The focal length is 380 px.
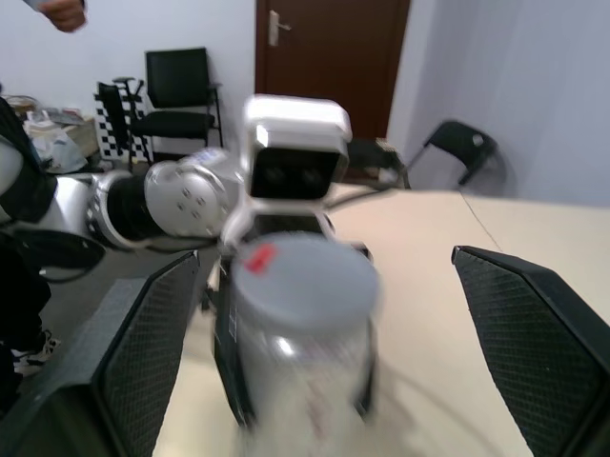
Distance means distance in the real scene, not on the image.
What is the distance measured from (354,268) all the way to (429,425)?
23.6 centimetres

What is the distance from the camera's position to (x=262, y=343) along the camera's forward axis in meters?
0.10

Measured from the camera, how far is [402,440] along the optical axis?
0.27 metres

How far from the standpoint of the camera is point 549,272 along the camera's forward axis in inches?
2.94

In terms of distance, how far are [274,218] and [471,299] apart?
11.2 centimetres

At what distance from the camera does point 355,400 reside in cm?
11.6

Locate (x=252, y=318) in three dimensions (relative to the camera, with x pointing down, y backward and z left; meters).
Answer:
(0.025, -0.105, 0.013)

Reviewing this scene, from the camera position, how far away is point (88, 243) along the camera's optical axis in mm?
296

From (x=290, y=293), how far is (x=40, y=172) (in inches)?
10.74

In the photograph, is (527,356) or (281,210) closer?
(527,356)

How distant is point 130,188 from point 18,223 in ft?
0.28

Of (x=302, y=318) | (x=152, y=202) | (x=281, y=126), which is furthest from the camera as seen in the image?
(x=152, y=202)

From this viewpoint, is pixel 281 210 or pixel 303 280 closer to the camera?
pixel 303 280

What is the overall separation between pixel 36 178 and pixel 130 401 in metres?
0.28

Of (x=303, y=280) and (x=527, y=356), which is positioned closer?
(x=527, y=356)

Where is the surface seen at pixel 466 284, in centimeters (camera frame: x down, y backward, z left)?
(1.5, -9.8, -4.4)

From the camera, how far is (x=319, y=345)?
0.329ft

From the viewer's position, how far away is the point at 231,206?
0.860 feet

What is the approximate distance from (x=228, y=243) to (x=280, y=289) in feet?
0.32

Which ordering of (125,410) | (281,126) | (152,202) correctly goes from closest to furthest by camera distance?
(125,410) < (281,126) < (152,202)

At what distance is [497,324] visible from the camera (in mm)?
82

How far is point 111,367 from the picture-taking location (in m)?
0.06

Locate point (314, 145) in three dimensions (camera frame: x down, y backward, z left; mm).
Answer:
(-33, -152, -7)
